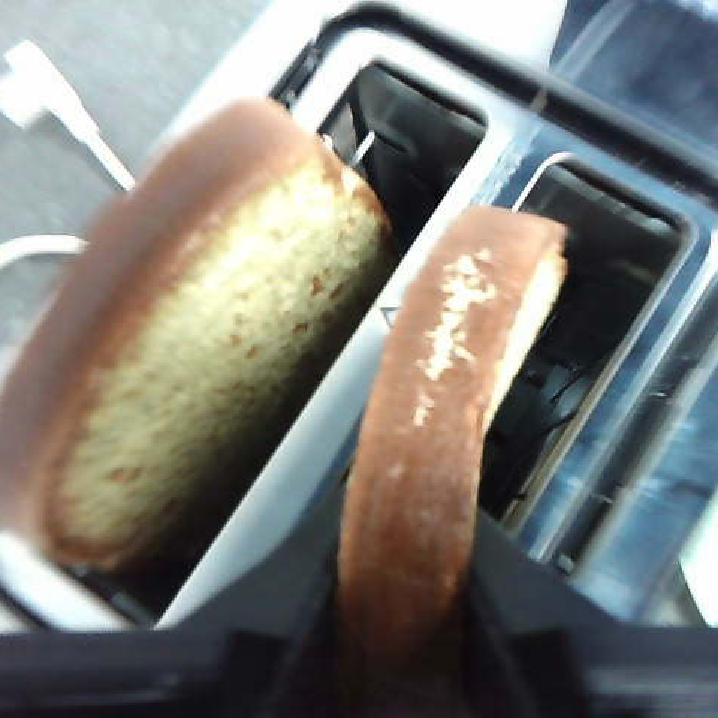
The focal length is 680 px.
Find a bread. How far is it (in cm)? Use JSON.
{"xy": [225, 280], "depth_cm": 13.9}
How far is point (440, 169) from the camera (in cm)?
18.6
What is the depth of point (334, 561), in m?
0.096
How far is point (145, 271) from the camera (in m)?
0.126
